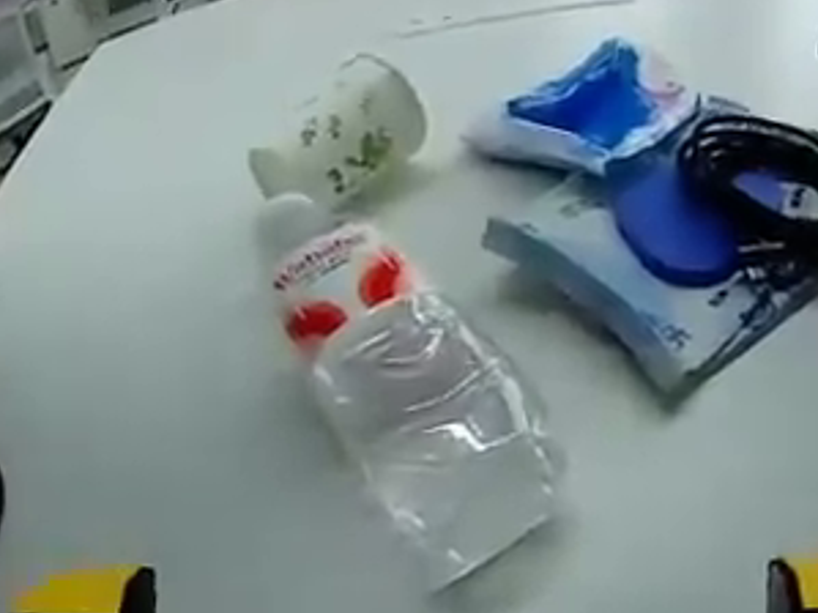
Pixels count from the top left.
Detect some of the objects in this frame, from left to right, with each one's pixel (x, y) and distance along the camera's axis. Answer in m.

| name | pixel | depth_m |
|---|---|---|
| white paper cup | [367, 124] | 0.280 |
| clear plastic bottle | [441, 428] | 0.161 |
| blue plastic package | [622, 99] | 0.325 |

